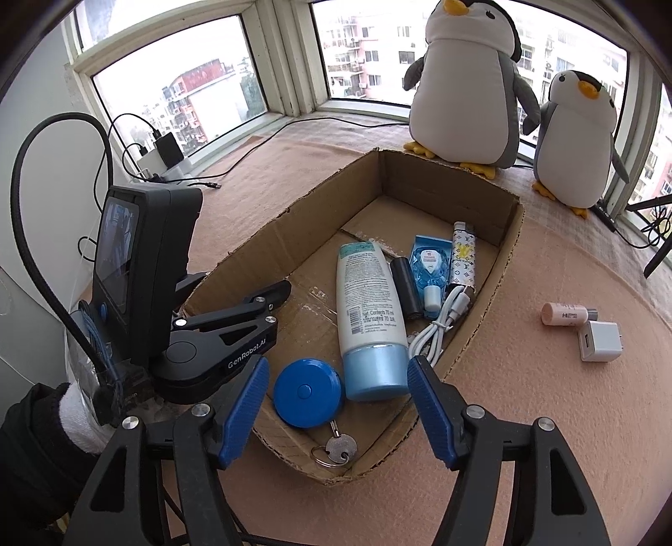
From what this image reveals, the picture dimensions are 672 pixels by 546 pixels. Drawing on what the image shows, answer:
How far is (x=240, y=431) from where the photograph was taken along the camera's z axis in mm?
75

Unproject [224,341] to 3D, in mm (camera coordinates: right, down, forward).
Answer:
(-65, 29, 138)

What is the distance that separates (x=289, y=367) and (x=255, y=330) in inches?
1.78

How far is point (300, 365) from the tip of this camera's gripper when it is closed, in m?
0.06

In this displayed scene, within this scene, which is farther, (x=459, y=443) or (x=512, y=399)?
(x=512, y=399)

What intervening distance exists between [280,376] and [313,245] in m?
0.13

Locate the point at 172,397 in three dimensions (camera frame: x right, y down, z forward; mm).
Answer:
(-80, 51, 100)

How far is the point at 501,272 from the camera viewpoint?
14.8 centimetres

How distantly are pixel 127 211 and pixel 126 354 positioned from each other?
0.06 metres

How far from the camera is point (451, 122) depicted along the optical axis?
0.28 m

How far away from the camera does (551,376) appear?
15.4 cm

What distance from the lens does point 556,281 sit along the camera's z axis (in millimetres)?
199

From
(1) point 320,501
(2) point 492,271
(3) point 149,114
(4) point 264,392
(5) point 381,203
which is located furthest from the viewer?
(3) point 149,114

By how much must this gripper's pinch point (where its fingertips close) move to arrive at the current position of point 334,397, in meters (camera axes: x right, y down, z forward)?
(-0.003, 0.032, 0.029)

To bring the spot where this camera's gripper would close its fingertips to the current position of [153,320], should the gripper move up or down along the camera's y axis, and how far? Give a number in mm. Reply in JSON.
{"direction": "up", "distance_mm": 24}

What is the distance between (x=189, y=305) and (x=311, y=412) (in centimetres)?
11.9

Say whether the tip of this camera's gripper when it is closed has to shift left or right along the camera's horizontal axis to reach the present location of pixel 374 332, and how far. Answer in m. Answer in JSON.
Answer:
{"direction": "right", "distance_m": 0.023}

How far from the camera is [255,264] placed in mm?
211

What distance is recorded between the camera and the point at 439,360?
0.17 metres

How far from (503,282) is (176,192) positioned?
0.844 feet

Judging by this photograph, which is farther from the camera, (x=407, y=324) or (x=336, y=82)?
(x=336, y=82)

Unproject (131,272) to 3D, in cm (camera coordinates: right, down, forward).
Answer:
(-8.1, -0.7, 7.8)

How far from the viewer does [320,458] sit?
13.9 centimetres

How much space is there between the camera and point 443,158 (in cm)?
33.1

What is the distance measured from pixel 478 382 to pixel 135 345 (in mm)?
215

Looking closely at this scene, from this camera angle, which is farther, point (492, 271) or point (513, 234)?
point (492, 271)

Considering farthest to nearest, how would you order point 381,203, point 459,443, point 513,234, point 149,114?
point 149,114
point 381,203
point 513,234
point 459,443
